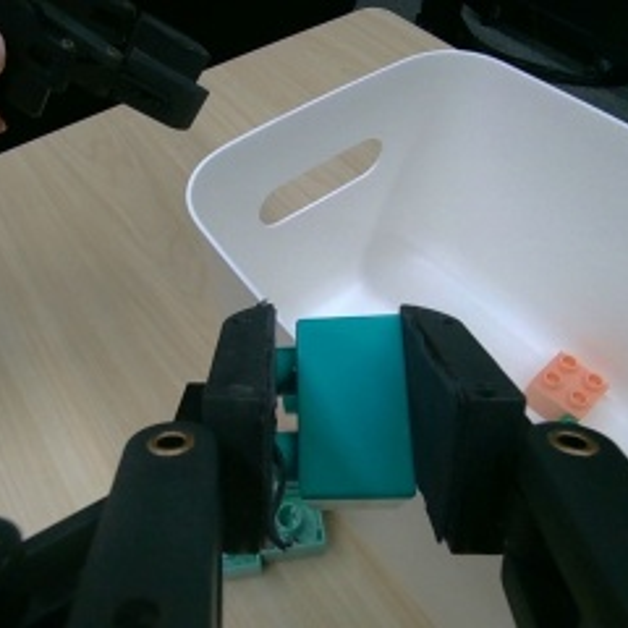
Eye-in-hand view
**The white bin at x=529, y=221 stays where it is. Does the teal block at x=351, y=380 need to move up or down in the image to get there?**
Up

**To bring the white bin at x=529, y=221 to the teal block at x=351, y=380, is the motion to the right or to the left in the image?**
Left

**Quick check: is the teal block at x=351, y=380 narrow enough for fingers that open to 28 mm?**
Yep

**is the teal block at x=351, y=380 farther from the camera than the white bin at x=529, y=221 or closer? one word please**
Closer

